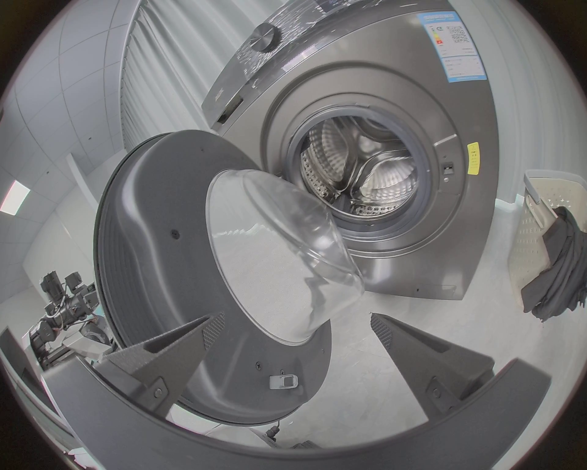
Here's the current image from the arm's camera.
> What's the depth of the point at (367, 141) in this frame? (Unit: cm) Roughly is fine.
47 centimeters.
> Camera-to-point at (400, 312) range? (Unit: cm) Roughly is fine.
47 centimeters.
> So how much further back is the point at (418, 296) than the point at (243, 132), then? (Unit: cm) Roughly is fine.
8 centimeters.
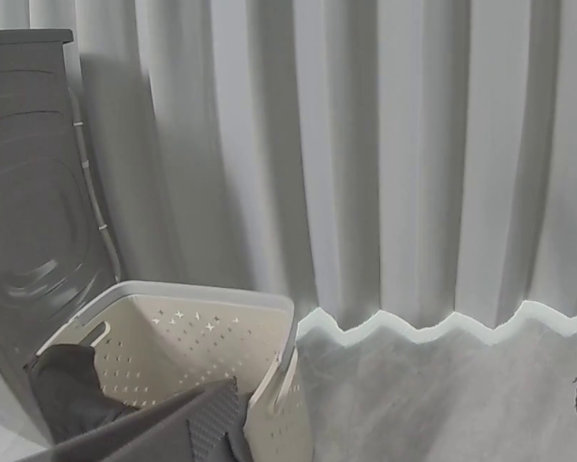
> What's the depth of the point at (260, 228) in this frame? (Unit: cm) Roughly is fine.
95 centimeters.
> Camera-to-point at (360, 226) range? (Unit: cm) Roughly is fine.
89 centimeters.
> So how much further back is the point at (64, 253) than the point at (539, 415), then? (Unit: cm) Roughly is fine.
19 centimeters.
